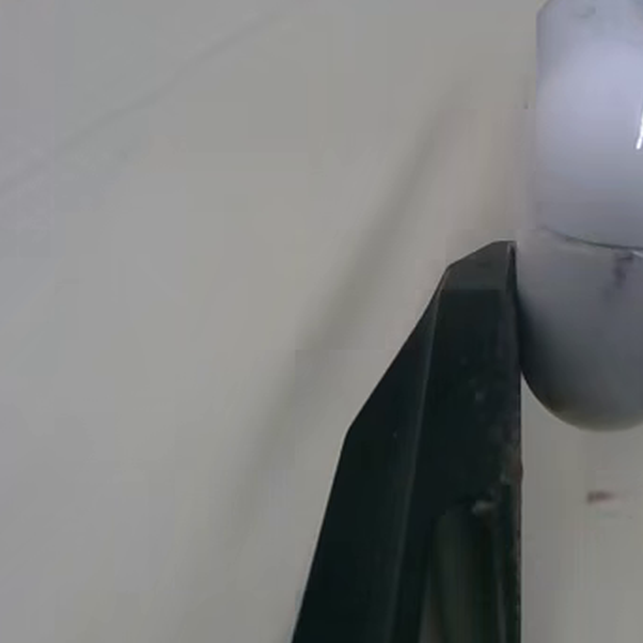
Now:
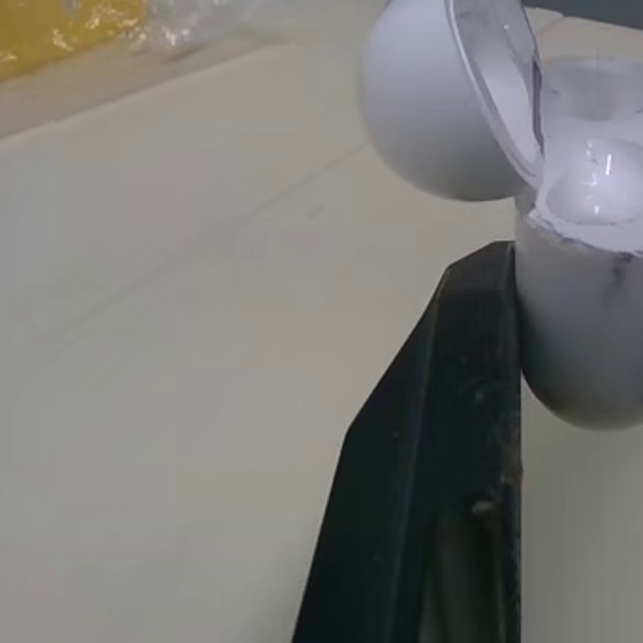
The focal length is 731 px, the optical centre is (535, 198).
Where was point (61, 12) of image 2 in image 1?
out of view
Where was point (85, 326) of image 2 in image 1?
out of view
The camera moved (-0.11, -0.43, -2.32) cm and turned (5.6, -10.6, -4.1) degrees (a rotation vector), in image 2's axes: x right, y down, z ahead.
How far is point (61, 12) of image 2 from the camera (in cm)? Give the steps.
Match in image 1: out of view, so can't triangulate
Depth by eye ≈ 40.9 cm
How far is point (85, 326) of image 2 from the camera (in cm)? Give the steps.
Match in image 1: out of view, so can't triangulate
Depth by eye ≈ 23.0 cm
